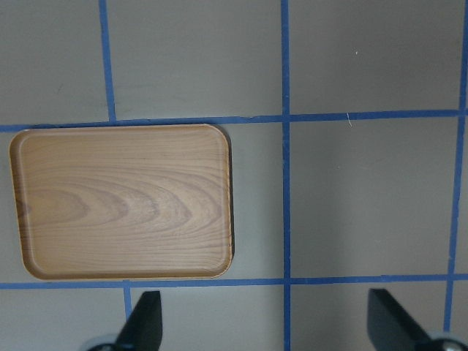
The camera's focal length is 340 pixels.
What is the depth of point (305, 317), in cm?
51.5
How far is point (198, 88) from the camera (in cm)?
46.7
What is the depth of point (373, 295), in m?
0.142
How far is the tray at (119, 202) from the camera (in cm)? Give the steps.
Physical span: about 31.2 cm
Edges: (16, 205), (230, 200)
Apparent span = sqrt((230 - 16)^2 + (205 - 200)^2) = 214 px
Depth = focal length * physical span / apparent span = 340 * 31.2 / 214 = 49.6 cm
